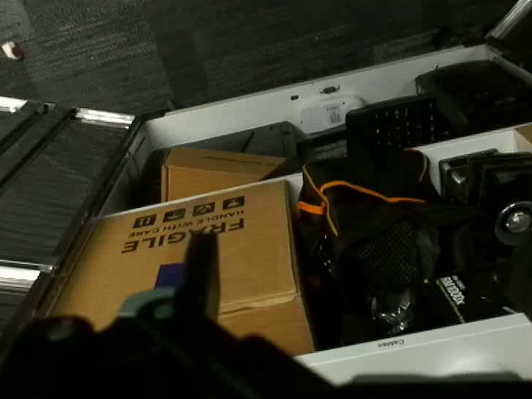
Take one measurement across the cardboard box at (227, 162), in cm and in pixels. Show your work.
Physical size ≈ 19.5 cm
Edges: (161, 177), (264, 155)
Size in pixels = √((264 - 161)² + (177 - 155)²) = 105 px
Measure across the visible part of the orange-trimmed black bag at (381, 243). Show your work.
Physical size ≈ 24.0 cm
Edges: (307, 257), (484, 224)
Size in pixels = √((484 - 307)² + (257 - 224)²) = 180 px
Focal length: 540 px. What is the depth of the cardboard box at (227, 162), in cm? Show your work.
Distance from the camera = focal length · physical size / size in pixels = 540 · 19.5 / 105 = 100.3 cm
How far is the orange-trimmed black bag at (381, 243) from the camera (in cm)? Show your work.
Distance from the camera = focal length · physical size / size in pixels = 540 · 24.0 / 180 = 72.0 cm
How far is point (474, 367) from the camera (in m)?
0.533
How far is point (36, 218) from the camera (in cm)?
80.8
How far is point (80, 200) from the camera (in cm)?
88.4
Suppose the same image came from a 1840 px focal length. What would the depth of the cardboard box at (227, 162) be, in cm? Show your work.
Distance from the camera = focal length · physical size / size in pixels = 1840 · 19.5 / 105 = 341.7 cm
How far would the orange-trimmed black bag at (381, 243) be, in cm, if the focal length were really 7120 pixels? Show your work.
Distance from the camera = focal length · physical size / size in pixels = 7120 · 24.0 / 180 = 949.3 cm
